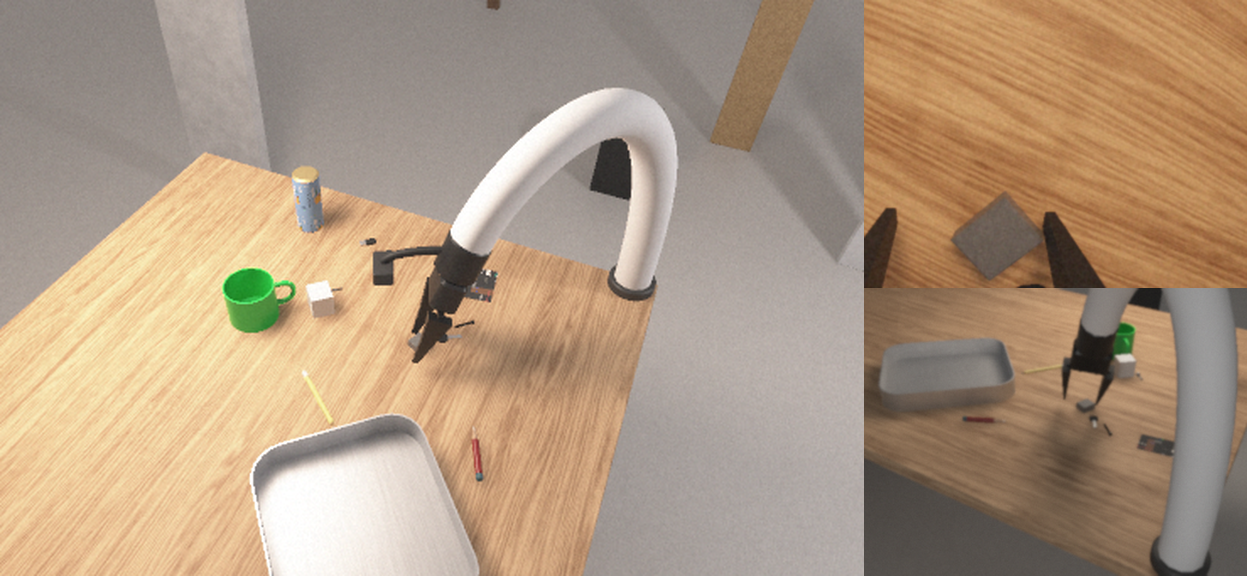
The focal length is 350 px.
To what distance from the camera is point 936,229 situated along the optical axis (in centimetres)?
17.0

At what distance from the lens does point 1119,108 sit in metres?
0.175

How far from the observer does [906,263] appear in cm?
17.0

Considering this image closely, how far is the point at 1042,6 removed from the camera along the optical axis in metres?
0.165

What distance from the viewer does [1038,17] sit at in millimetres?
166

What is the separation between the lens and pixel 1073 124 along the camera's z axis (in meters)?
0.173

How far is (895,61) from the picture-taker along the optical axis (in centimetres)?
15.9
